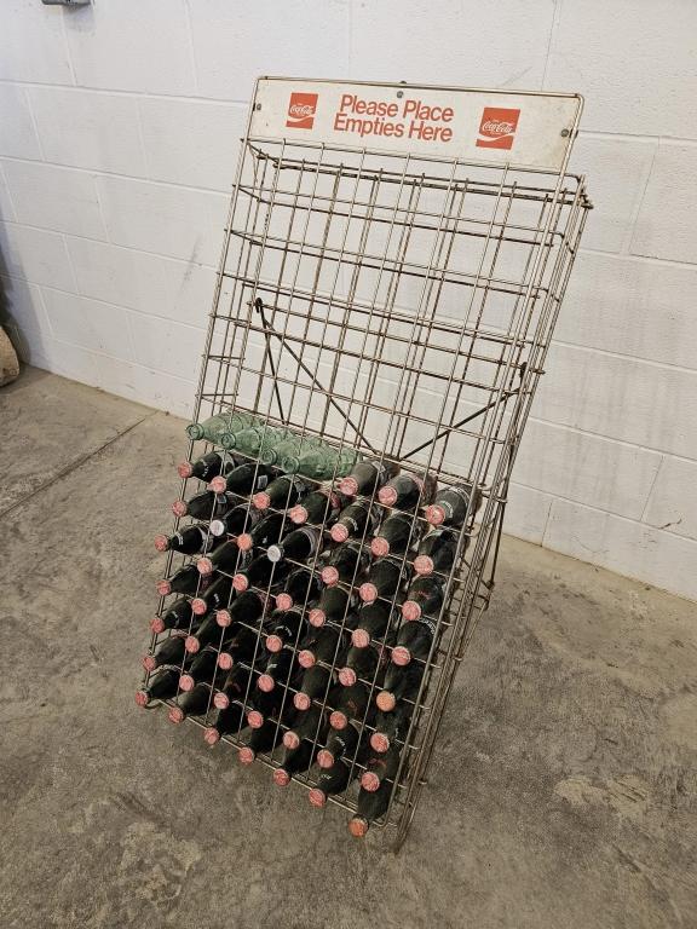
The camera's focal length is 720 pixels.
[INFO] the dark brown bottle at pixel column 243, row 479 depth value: 128 centimeters
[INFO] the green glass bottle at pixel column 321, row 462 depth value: 131 centimeters
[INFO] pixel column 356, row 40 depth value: 155 centimeters
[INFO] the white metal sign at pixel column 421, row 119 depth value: 110 centimeters
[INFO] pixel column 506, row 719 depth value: 143 centimeters
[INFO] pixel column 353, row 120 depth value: 114 centimeters
